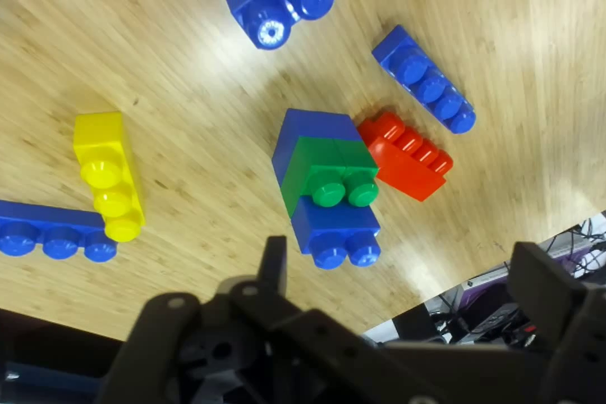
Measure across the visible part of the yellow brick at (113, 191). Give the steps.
True span ≈ 10.3 cm
Edge pixels: (92, 114), (127, 240)
Span in the image = √((127 - 92)² + (240 - 114)²) = 131 px
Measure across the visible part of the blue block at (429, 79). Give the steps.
True span ≈ 3.1 cm
Edge pixels: (412, 95), (440, 71)
Span in the image = √((440 - 412)² + (95 - 71)²) = 37 px
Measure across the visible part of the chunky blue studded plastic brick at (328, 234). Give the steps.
True span ≈ 6.9 cm
Edge pixels: (294, 230), (376, 240)
Span in the image = √((376 - 294)² + (240 - 230)²) = 83 px
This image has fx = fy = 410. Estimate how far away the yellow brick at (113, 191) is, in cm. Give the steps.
Depth = focal length · true span / span in the image = 410 · 10.3 / 131 = 32.2 cm
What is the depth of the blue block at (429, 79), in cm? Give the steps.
Depth = focal length · true span / span in the image = 410 · 3.1 / 37 = 34.4 cm
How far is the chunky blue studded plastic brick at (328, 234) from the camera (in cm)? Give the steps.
Depth = focal length · true span / span in the image = 410 · 6.9 / 83 = 34.1 cm
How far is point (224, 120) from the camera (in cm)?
35.5
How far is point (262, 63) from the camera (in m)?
0.33
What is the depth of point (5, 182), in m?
0.34
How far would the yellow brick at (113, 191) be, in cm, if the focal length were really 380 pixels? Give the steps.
Depth = focal length · true span / span in the image = 380 · 10.3 / 131 = 29.9 cm
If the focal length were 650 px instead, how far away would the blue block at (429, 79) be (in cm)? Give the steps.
Depth = focal length · true span / span in the image = 650 · 3.1 / 37 = 54.5 cm
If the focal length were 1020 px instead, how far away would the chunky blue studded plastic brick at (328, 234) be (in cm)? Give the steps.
Depth = focal length · true span / span in the image = 1020 · 6.9 / 83 = 84.8 cm
